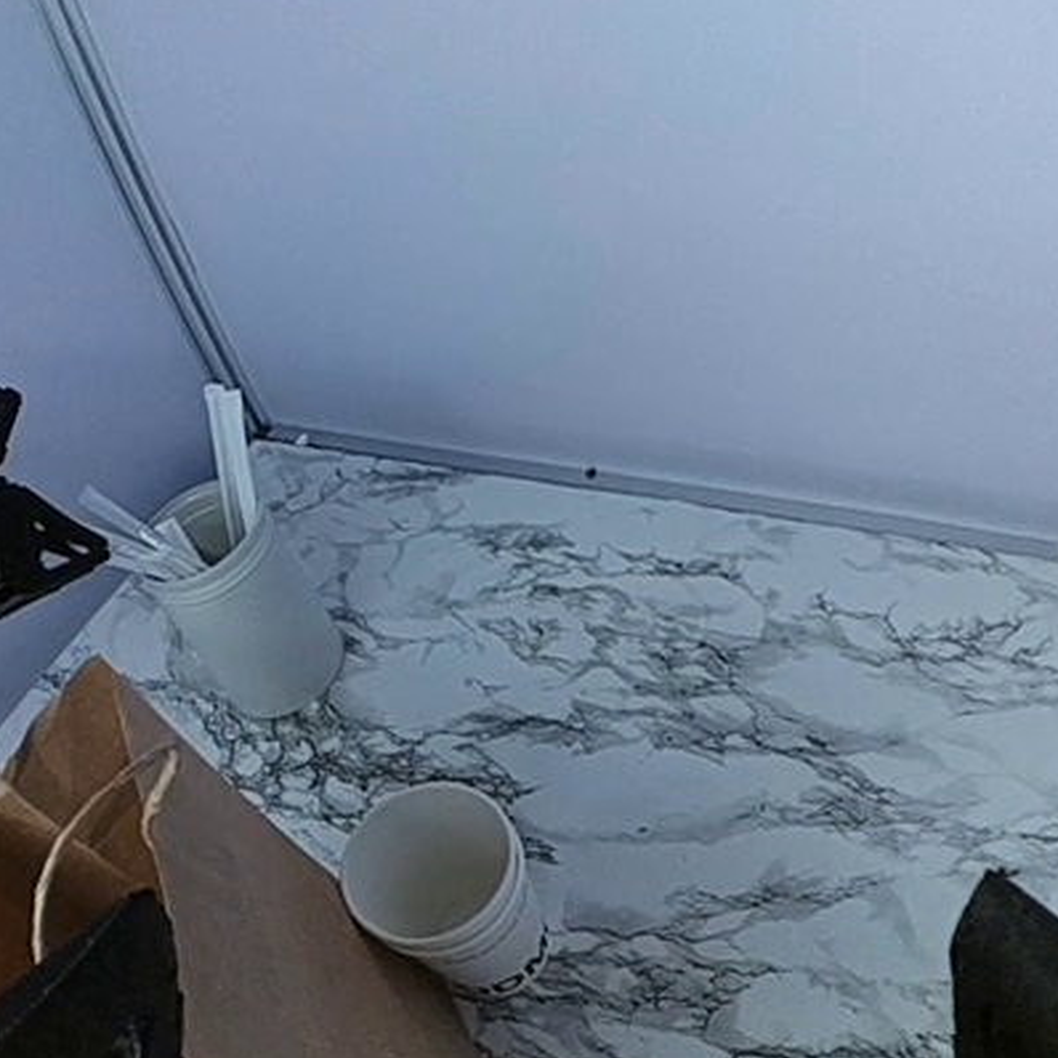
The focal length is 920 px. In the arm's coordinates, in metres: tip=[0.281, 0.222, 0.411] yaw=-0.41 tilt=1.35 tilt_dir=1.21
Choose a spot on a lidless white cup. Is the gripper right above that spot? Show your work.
Lidless white cup: at (434, 862)
Going straight down, the gripper lands: below the image
Gap right in the image ≈ -0.141 m
Gap up in the image ≈ 0.187 m
Image right, in the arm's axes = (cos(yaw), sin(yaw)) = (cos(-0.41), sin(-0.41)) = (0.917, -0.399)
Image up, in the arm's axes = (-sin(yaw), cos(yaw)) = (0.399, 0.917)
Move = gap right × image right + gap up × image up = -0.141 × (0.917, -0.399) + 0.187 × (0.399, 0.917) = (-0.055, 0.228) m
Goal = tip + move = (0.281, 0.222) + (-0.055, 0.228) = (0.226, 0.450) m
Distance to move = √((-0.055)² + 0.228²) = 0.235 m
Lined up (within 0.02 m)? 0.235 ≥ 0.02, so no
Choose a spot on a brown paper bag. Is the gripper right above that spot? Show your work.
Brown paper bag: at (317, 1030)
Going straight down, the gripper lands: below the image
Gap right in the image ≈ -0.126 m
Gap up in the image ≈ 0.050 m
Image right, in the arm's axes = (cos(yaw), sin(yaw)) = (cos(-0.41), sin(-0.41)) = (0.917, -0.399)
Image up, in the arm's axes = (-sin(yaw), cos(yaw)) = (0.399, 0.917)
Move = gap right × image right + gap up × image up = -0.126 × (0.917, -0.399) + 0.050 × (0.399, 0.917) = (-0.096, 0.096) m
Goal = tip + move = (0.281, 0.222) + (-0.096, 0.096) = (0.185, 0.318) m
Distance to move = √((-0.096)² + 0.096²) = 0.136 m
Lined up (within 0.02 m)? 0.136 ≥ 0.02, so no
